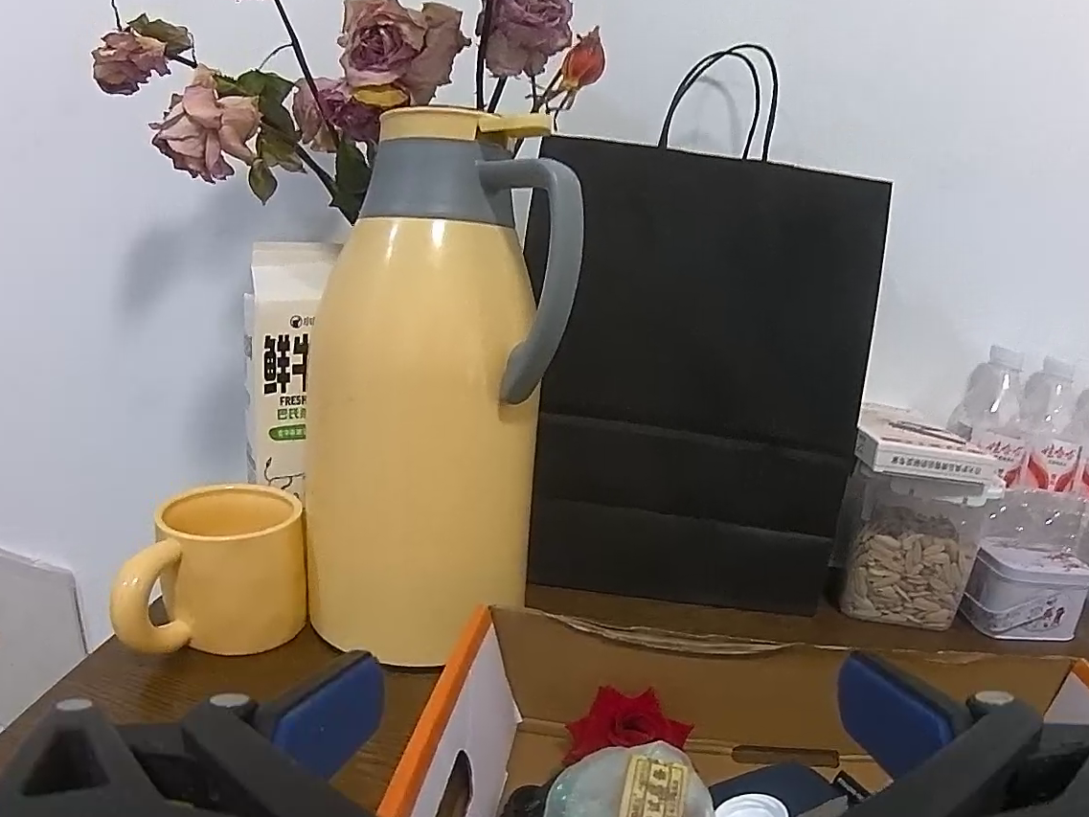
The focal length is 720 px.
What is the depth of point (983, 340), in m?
0.586
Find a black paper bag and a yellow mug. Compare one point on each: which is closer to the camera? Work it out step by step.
Black paper bag: pixel (704, 377), depth ≈ 50.1 cm
Yellow mug: pixel (225, 556), depth ≈ 35.6 cm
Depths: 35.6 < 50.1
Closer: yellow mug
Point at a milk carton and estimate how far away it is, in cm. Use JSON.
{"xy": [289, 274], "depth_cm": 43.9}
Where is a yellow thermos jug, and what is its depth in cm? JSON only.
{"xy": [433, 348], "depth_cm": 35.4}
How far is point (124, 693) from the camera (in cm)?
31.6
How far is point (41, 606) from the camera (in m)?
0.706
